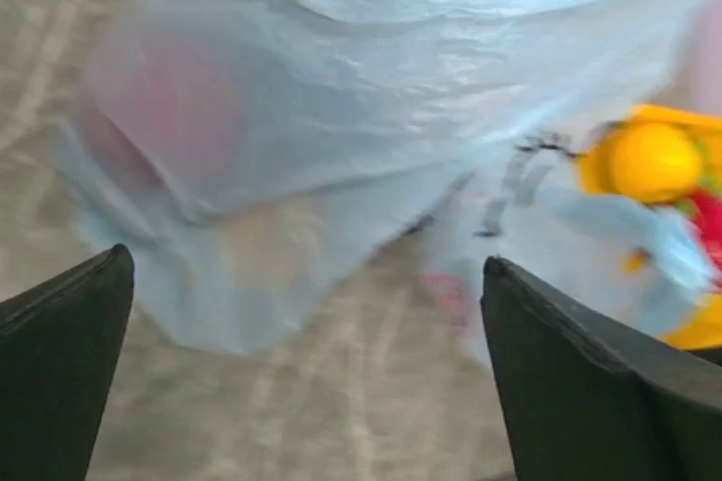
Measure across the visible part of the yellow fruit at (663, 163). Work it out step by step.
Real size: about 8.7 cm
Edges: (608, 163), (701, 163)
Apparent size = 701 - 608 = 93 px
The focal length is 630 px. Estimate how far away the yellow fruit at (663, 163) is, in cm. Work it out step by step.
Distance from the camera = focal length * real size / apparent size = 630 * 8.7 / 93 = 58.9 cm
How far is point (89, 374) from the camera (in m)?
0.125
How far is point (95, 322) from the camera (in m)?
0.127
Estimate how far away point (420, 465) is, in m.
0.474
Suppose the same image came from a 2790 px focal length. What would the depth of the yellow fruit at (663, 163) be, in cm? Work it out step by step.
Distance from the camera = focal length * real size / apparent size = 2790 * 8.7 / 93 = 261.0 cm
